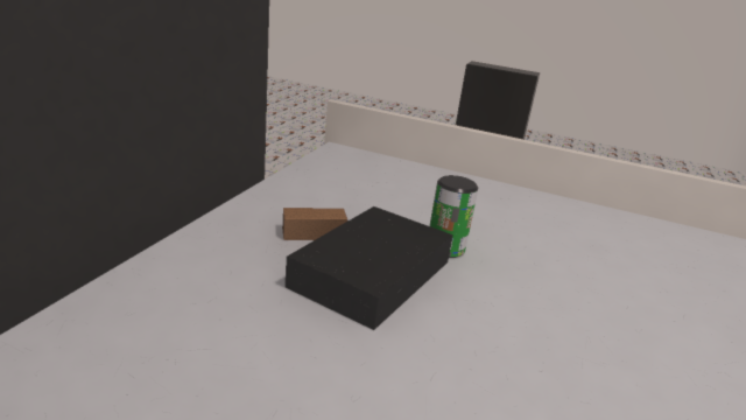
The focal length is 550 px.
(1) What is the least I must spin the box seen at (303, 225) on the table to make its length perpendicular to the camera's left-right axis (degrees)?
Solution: 75
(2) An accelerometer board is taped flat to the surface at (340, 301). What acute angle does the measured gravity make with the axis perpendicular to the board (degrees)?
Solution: 90
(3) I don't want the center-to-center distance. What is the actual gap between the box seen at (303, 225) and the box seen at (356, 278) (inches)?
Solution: 0.6
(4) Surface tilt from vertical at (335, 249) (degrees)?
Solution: 90
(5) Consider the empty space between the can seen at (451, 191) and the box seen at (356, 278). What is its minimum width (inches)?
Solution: 0.3
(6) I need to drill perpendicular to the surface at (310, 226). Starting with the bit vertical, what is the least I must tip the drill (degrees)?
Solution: 90
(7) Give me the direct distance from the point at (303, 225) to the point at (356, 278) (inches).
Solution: 7.9
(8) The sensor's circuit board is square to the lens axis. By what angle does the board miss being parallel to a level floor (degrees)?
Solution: 65
